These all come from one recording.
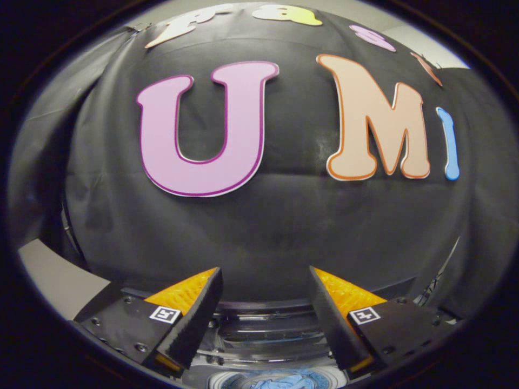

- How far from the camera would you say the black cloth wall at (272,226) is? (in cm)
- 30.1 cm
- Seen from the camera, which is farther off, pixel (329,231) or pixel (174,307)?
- pixel (329,231)
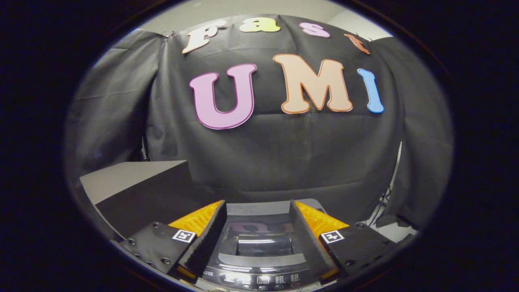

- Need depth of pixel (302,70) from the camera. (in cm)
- 42.1 cm
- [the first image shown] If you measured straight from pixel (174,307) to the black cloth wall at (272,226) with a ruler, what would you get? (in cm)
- 23.9 cm
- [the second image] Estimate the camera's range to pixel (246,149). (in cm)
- 50.1 cm
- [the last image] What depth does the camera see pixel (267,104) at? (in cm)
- 46.1 cm
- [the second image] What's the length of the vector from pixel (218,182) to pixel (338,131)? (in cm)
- 55.7 cm
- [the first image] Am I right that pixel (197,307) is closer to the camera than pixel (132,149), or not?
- yes
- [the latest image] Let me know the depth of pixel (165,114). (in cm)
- 47.6 cm
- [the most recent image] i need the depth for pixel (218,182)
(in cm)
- 54.0 cm
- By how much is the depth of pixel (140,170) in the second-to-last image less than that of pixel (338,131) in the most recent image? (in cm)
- 18.5 cm
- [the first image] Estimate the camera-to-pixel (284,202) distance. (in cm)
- 29.2 cm
